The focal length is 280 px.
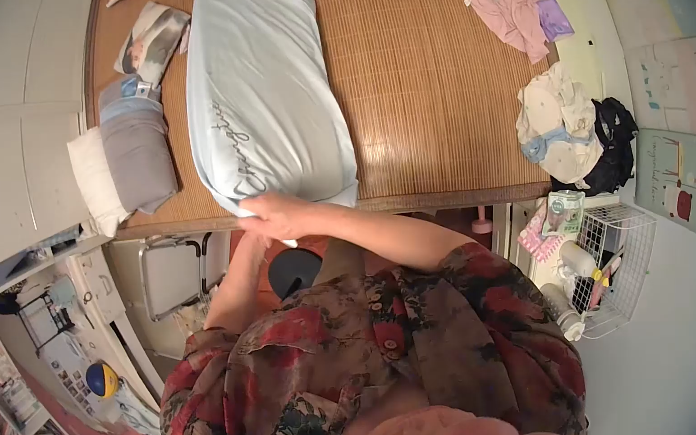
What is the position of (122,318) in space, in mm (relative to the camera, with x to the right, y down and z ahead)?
(-1073, 497, 941)

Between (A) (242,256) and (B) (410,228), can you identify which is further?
(A) (242,256)

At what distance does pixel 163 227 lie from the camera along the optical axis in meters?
0.923

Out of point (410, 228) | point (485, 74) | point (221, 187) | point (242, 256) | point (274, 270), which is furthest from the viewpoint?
point (274, 270)

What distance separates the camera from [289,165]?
500mm

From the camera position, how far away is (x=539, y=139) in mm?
632

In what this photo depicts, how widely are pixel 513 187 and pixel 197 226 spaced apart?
1069 mm

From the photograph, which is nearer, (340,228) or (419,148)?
(340,228)

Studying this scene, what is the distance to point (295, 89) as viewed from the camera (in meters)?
0.560

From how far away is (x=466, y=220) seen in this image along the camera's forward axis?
1.185 meters

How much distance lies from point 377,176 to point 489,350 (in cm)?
63.4

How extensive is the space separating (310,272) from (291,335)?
1.107 meters

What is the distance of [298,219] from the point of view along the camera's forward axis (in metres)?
0.363

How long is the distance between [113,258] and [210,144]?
1.211 metres

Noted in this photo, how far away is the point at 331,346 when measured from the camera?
0.265m

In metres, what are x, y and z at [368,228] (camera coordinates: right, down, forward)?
(0.027, 0.015, 0.366)

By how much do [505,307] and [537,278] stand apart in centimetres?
69.2

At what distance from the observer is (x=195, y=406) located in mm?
166

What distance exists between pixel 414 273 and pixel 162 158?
849mm

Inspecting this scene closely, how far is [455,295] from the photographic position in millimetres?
277

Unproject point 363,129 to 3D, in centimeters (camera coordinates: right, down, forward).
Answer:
(4.6, -24.9, 75.8)

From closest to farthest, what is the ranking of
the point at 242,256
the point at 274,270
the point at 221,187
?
the point at 221,187 < the point at 242,256 < the point at 274,270

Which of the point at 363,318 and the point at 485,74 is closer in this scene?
the point at 363,318
